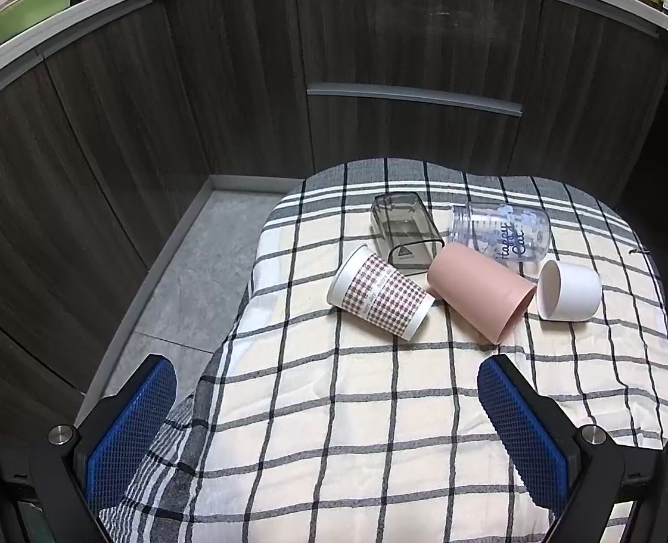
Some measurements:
- How far does the camera sit from the surface at (x=298, y=158) (metres)?
- Estimated at 1.097 m.
- As seen in the photo, which lies farther from the camera: the surface at (x=162, y=296) or the surface at (x=297, y=305)?
- It's the surface at (x=162, y=296).
- Based on this photo, what's the distance between the surface at (x=163, y=160) and the surface at (x=439, y=366) (metres)?
- About 0.934 m.
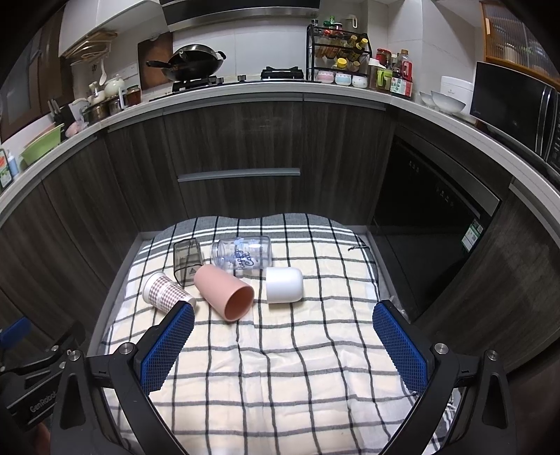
- How far does the camera sit from the surface at (x=389, y=308) (metres)?
- Estimated at 0.094 m.
- As seen in the photo, which lies farther from the camera: the surface at (x=383, y=333) or the surface at (x=112, y=229)?
- It's the surface at (x=112, y=229).
- Based on this photo, what's the distance between the surface at (x=324, y=236) and the surface at (x=377, y=301) (metres)?
- About 0.209 m.
